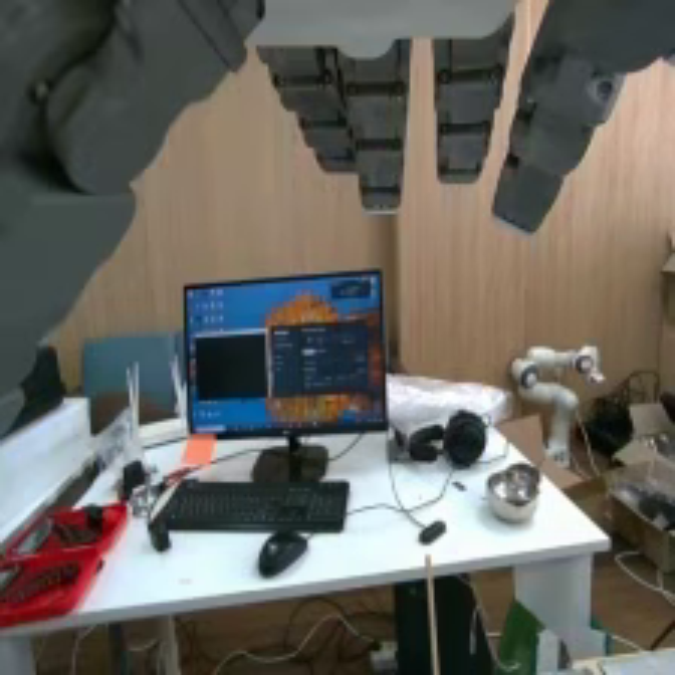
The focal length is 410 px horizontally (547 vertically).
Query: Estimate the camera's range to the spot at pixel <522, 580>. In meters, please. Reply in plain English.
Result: In camera coordinates, the spot at pixel <522, 580> has a depth of 0.843 meters.
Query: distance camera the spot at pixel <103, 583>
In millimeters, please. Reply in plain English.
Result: The spot at pixel <103, 583> lies at roughly 791 millimeters from the camera.
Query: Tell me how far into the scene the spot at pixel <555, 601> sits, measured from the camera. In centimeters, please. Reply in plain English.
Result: The camera is separated from the spot at pixel <555, 601> by 82.9 centimeters.
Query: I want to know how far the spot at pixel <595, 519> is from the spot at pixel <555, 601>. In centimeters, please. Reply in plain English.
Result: The spot at pixel <595, 519> and the spot at pixel <555, 601> sit about 156.7 centimeters from each other.
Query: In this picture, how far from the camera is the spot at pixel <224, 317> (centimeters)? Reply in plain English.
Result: The spot at pixel <224, 317> lies at roughly 112.0 centimeters from the camera.
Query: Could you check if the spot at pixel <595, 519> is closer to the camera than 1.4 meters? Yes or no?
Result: no
